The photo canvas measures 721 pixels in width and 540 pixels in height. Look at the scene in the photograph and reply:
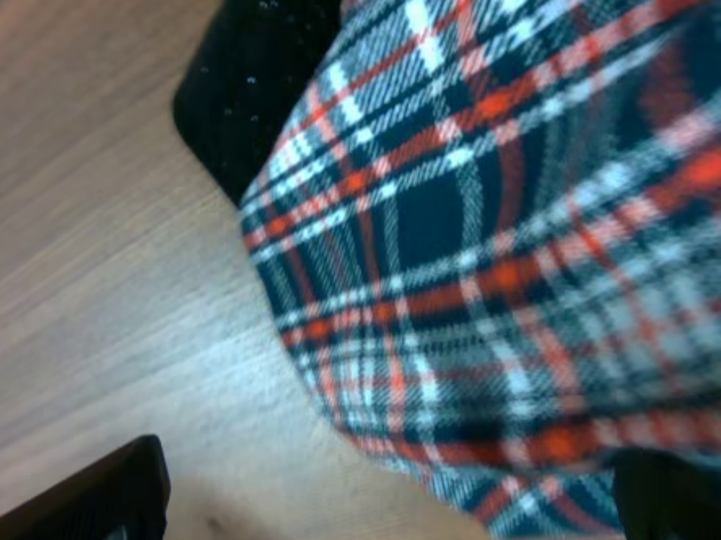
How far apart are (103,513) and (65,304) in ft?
0.857

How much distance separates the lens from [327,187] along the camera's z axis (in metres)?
0.147

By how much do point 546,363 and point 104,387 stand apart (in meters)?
0.265

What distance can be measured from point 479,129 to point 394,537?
189 millimetres

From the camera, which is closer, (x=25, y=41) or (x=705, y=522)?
(x=705, y=522)

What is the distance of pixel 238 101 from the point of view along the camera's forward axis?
0.198 m

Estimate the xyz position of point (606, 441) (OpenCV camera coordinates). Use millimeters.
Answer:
(45, 32, 94)

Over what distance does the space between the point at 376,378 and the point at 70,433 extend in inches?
9.47

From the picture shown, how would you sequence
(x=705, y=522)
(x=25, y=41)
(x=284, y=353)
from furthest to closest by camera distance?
(x=25, y=41) → (x=284, y=353) → (x=705, y=522)

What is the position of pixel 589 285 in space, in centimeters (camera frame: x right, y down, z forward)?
(3.8, 0.3, 8.5)

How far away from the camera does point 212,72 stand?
20.7cm

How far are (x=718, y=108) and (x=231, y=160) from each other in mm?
173

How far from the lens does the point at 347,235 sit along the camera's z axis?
0.487 feet

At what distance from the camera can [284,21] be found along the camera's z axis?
0.583 ft

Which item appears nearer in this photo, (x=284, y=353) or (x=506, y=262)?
(x=506, y=262)

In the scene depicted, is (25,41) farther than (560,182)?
Yes

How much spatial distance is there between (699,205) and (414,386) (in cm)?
8.3

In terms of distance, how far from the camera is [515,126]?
0.098 metres

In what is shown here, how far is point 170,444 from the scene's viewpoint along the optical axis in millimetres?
278

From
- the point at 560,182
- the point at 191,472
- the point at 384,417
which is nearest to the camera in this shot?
the point at 560,182

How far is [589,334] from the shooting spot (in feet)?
0.292

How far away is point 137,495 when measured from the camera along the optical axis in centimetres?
8.5

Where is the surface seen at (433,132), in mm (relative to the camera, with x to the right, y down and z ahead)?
(16, -29, 112)
